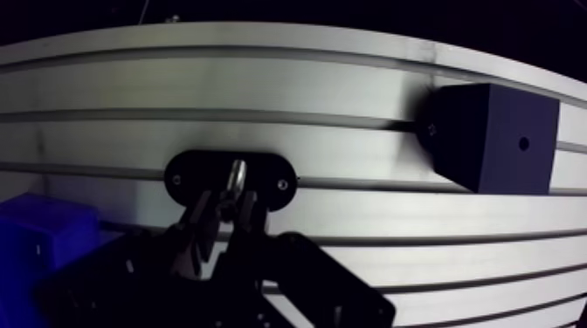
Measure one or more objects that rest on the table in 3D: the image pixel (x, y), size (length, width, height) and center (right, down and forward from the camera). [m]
black box: [481, 138], [0.096, 0.072, 0.071], [0.149, -0.023, 0.228] m

